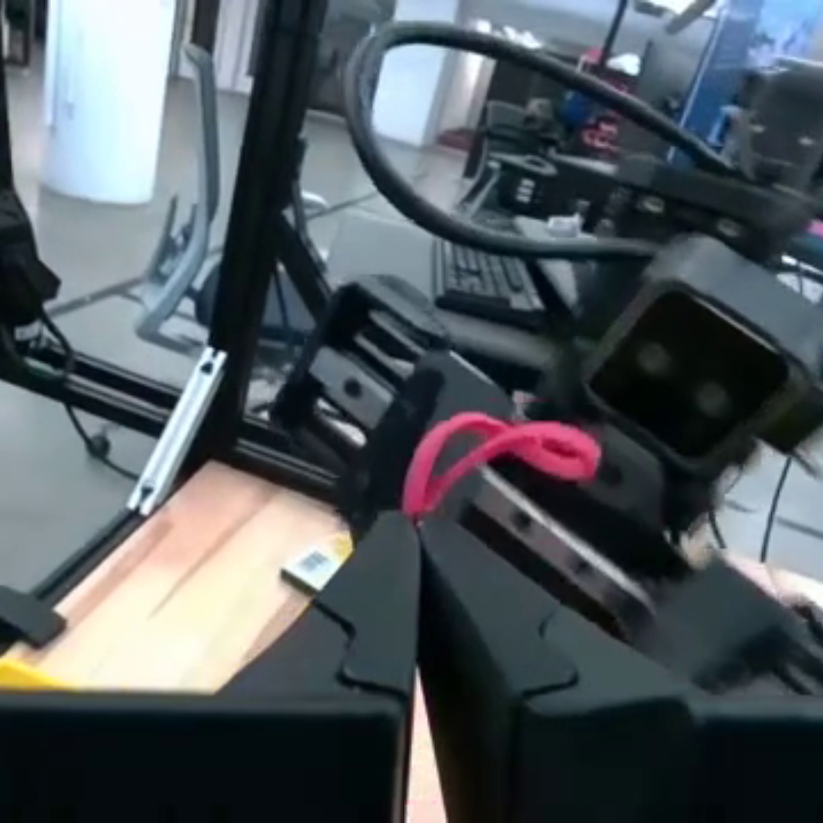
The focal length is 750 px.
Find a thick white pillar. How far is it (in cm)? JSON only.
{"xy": [108, 37], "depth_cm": 357.1}
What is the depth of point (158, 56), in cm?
374.5
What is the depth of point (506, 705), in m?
0.062
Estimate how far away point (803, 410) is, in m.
0.189
